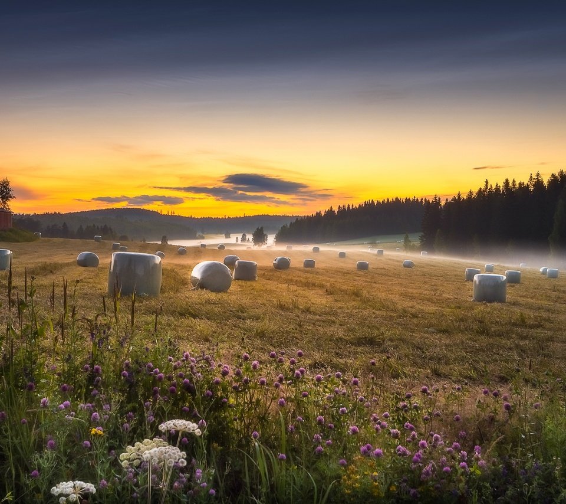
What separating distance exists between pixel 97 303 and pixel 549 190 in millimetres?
79394

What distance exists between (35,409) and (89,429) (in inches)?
16.5

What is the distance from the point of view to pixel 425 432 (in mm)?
4492

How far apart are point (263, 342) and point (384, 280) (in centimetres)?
2212

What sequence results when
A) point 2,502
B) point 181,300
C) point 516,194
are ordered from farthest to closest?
1. point 516,194
2. point 181,300
3. point 2,502

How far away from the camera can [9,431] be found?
346cm

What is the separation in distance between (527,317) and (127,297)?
12.9 m

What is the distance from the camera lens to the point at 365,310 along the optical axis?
54.0 feet

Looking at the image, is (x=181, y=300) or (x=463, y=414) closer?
(x=463, y=414)

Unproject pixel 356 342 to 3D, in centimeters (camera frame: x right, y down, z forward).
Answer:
(165, 200, 1126)

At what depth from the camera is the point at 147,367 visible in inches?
186

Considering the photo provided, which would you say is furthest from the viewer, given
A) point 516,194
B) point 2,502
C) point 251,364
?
point 516,194

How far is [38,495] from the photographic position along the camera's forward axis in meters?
2.94

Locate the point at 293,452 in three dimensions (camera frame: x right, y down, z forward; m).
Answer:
(0.09, 1.64, 4.12)

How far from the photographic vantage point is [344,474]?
130 inches

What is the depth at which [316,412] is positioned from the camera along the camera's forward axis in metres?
4.68

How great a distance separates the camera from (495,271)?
46.7 m

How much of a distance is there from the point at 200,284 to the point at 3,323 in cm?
998

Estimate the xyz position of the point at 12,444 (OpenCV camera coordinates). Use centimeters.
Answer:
(-205, 146, 382)

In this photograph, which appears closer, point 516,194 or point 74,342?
point 74,342

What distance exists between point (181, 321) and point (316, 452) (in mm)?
9193

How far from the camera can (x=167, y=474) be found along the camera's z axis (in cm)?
302

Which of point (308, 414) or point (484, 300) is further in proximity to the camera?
point (484, 300)
